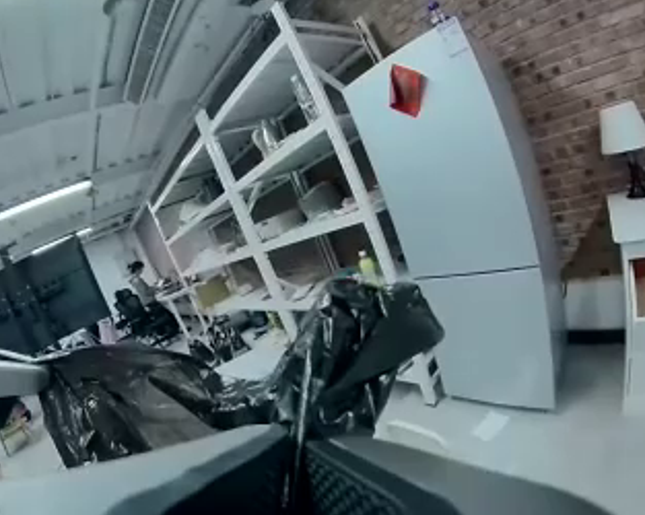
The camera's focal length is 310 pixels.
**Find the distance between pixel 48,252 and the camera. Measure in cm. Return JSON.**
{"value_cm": 186.3}

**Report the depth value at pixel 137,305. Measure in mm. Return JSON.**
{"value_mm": 4565}

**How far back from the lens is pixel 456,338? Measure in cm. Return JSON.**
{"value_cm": 129.8}

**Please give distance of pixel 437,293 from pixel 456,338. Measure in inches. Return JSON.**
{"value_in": 8.8}

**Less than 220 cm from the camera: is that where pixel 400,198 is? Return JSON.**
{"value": true}

